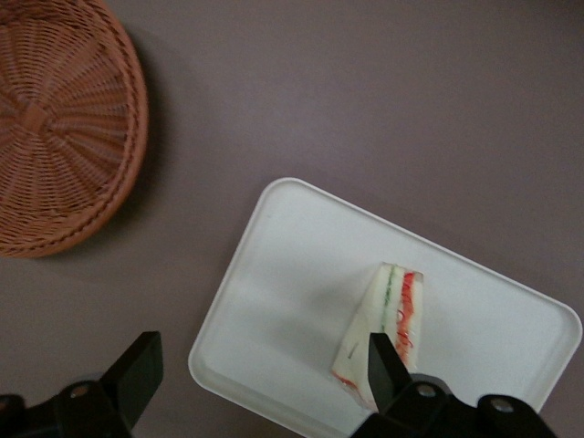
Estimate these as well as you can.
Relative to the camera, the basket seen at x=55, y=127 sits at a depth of 39.1 cm.
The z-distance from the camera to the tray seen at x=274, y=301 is 40.5 cm.
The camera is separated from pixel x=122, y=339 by 42.3 cm.
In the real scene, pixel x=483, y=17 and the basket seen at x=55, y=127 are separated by 47.5 cm, point to point.
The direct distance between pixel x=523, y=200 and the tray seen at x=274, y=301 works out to 29.4 cm.
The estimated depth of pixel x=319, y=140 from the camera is 38.8 cm.
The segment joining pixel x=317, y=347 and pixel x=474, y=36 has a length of 37.6 cm.
